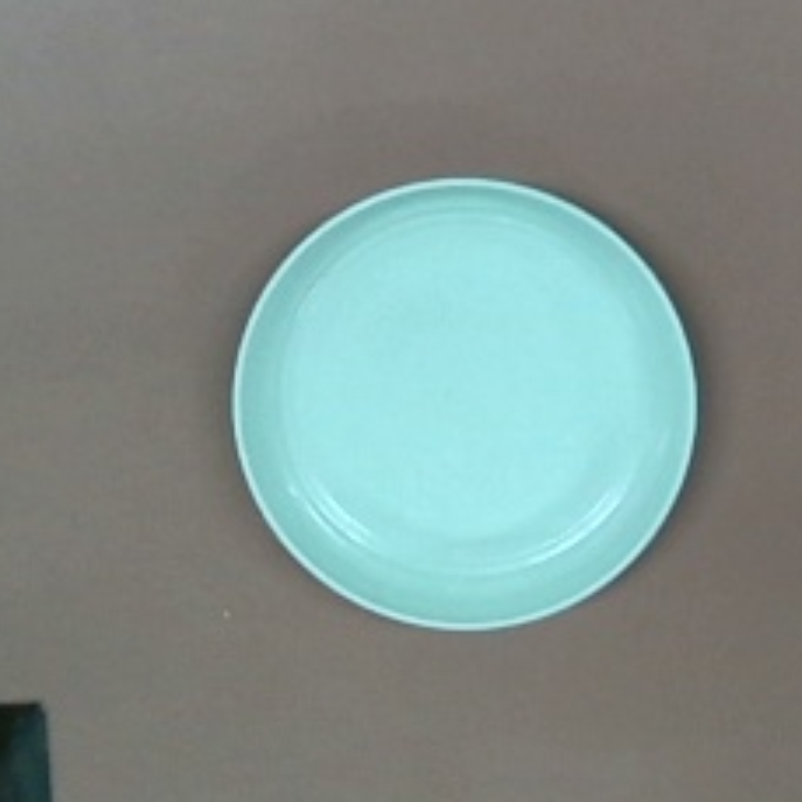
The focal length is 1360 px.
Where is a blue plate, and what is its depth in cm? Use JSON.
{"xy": [467, 383], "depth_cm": 59.8}
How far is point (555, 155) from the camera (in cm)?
59.0
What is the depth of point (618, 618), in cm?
61.8
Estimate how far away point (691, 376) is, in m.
0.576
